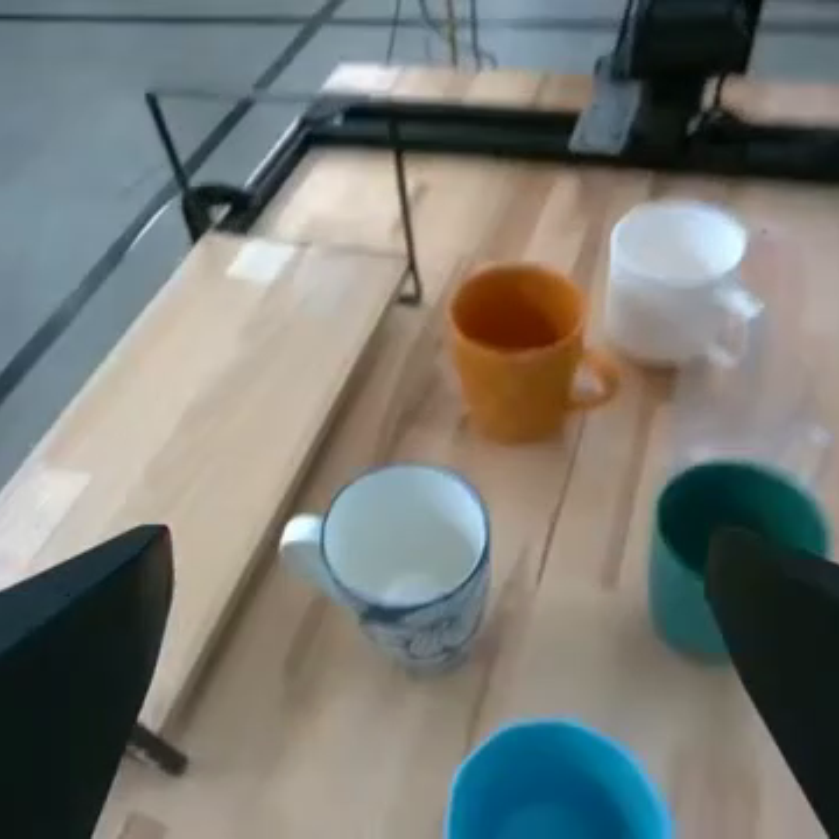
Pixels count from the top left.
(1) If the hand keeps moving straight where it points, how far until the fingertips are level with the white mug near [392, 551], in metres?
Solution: 0.256 m
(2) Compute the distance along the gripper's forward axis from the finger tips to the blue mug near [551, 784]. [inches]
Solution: 7.1 in
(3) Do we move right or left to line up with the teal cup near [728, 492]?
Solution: right
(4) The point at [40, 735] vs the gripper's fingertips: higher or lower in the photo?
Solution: lower
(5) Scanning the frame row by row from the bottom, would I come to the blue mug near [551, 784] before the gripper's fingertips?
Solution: yep
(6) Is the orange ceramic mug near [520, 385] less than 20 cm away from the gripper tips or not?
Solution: nope
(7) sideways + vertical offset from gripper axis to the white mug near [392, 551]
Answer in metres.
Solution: left by 0.002 m; down by 0.143 m
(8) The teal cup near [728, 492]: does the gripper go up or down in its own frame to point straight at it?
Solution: down
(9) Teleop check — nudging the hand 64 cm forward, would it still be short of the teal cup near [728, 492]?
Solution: nope
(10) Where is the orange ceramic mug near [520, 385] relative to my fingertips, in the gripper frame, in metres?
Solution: right by 0.080 m; down by 0.082 m; forward by 0.357 m
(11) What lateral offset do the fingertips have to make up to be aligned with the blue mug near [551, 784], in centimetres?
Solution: right by 7.3 cm
